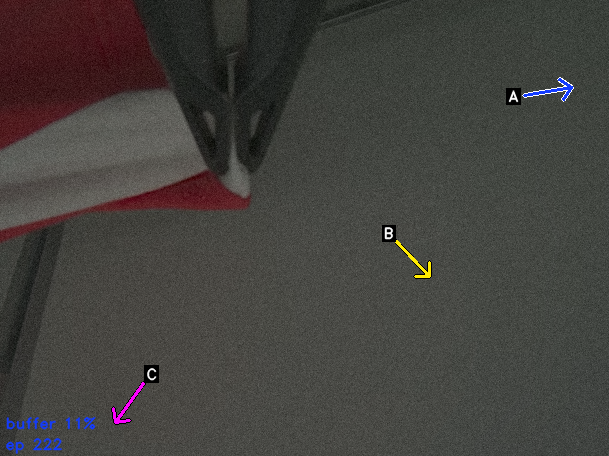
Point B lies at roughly 285 millimeters from the camera.
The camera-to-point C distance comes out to 261 millimeters.
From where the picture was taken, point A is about 368 millimeters away.
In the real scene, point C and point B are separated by 241 millimeters, point to point.
